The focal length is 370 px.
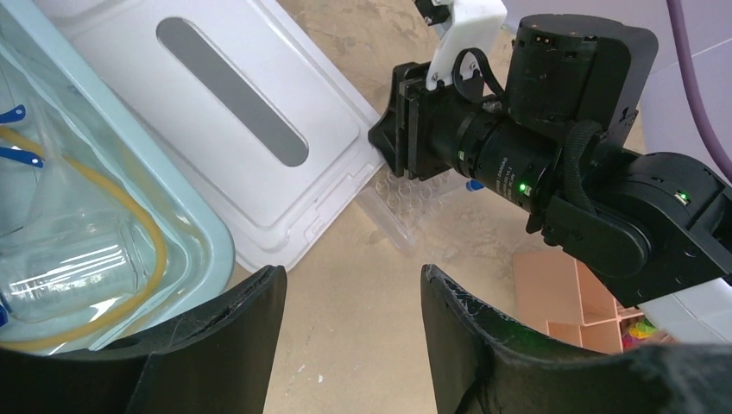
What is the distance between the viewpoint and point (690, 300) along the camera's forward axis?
0.19m

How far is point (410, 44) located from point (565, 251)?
0.35m

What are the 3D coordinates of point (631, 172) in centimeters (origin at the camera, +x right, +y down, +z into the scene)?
(14.6, -2.2, 20.6)

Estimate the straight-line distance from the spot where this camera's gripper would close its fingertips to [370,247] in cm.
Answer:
24.6

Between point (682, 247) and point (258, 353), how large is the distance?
0.647ft

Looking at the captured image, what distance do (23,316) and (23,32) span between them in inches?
7.30

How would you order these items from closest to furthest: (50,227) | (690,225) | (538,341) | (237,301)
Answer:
(538,341) → (237,301) → (690,225) → (50,227)

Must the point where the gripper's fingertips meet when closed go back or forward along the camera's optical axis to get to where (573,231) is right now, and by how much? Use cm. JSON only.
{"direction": "forward", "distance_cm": 5.8}

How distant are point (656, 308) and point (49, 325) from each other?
38.3 cm

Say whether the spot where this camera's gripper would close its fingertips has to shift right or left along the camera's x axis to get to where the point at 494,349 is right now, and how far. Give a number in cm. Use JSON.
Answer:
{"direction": "right", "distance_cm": 3.0}

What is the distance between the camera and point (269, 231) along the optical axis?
34.3cm

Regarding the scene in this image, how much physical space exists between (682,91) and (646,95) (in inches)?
2.34

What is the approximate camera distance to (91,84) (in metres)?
0.18

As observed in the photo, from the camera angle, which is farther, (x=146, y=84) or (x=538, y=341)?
(x=146, y=84)

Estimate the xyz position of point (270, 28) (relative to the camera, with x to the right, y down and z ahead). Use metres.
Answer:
(-0.101, -0.183, 0.368)

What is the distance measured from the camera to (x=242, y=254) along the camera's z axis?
0.33 m

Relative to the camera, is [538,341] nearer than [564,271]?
Yes

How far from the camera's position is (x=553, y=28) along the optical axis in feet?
0.63

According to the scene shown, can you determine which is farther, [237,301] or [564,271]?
[564,271]

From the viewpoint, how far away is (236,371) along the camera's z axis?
0.09m

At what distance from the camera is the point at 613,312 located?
42.5 centimetres

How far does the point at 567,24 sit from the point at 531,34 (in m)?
0.02

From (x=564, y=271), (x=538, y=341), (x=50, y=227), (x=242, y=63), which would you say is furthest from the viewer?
(x=564, y=271)

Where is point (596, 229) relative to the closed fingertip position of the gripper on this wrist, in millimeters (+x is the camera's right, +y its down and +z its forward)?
(127, -15, 47)

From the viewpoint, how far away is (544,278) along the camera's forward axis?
1.450 feet

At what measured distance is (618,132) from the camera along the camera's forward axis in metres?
0.21

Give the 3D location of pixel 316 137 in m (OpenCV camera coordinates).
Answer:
(-0.056, -0.074, 0.376)
